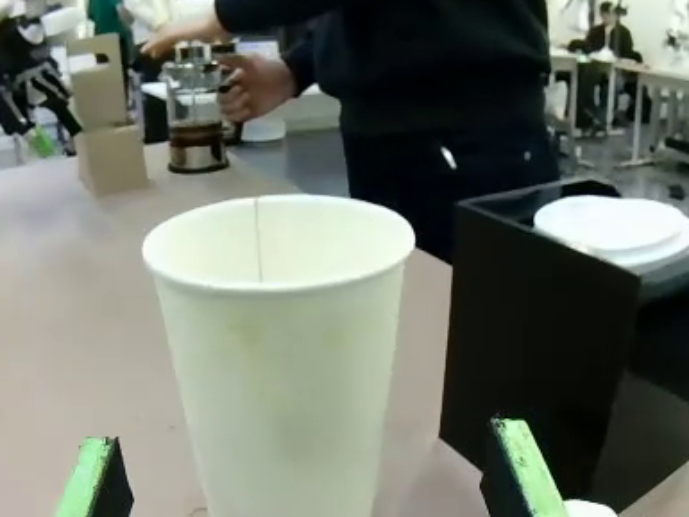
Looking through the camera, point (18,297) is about 0.556m away.
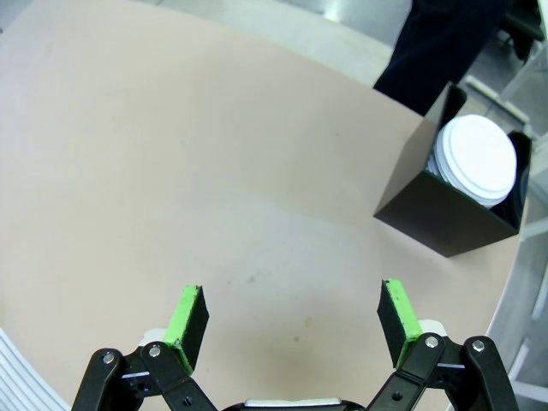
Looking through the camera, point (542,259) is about 1.203m away.
